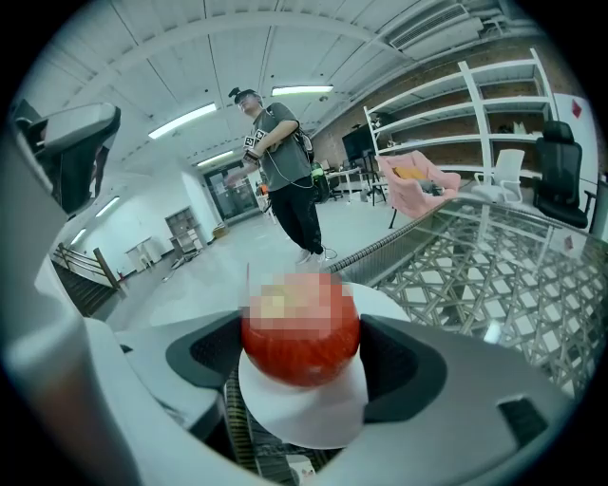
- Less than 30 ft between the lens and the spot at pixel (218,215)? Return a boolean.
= True
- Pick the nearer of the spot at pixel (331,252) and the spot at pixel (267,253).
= spot at pixel (331,252)
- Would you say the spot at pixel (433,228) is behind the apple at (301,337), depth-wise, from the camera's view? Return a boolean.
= True
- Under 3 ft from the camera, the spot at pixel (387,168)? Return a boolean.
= False
